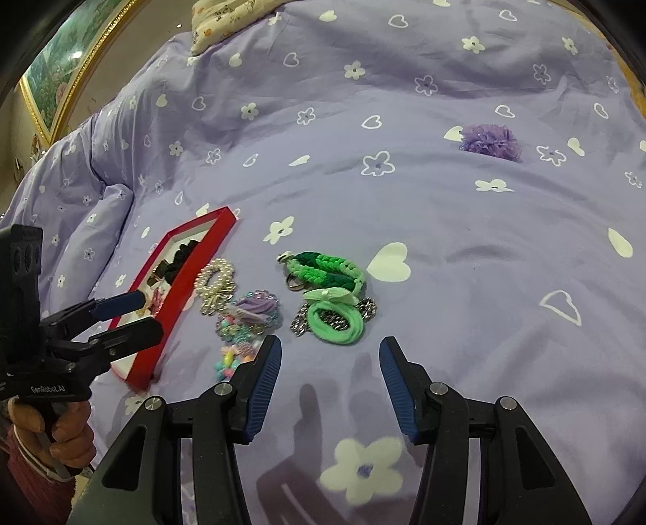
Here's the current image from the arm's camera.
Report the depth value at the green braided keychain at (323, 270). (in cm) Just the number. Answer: 19.5
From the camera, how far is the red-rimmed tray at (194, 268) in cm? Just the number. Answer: 28.7
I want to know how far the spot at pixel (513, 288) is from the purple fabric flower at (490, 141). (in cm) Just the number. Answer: 18.5
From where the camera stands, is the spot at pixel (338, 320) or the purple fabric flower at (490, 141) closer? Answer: spot at pixel (338, 320)
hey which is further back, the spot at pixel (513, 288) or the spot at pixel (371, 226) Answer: spot at pixel (371, 226)
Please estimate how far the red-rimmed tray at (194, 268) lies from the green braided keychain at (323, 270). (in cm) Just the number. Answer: 19.3
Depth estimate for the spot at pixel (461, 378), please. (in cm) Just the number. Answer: 11.1
